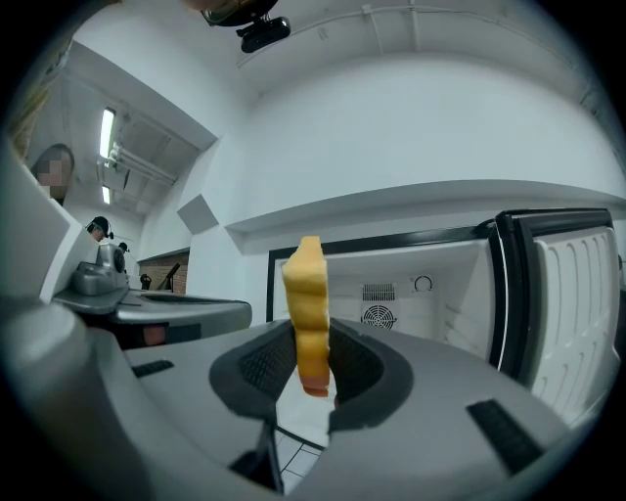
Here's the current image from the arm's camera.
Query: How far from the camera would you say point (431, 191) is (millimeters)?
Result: 428 millimeters
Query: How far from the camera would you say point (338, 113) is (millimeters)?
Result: 597 millimeters
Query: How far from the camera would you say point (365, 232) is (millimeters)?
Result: 596 millimeters
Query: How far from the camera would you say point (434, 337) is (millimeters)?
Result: 274 millimeters
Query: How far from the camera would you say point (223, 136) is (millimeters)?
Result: 740 millimeters
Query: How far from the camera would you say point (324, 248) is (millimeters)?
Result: 253 millimeters
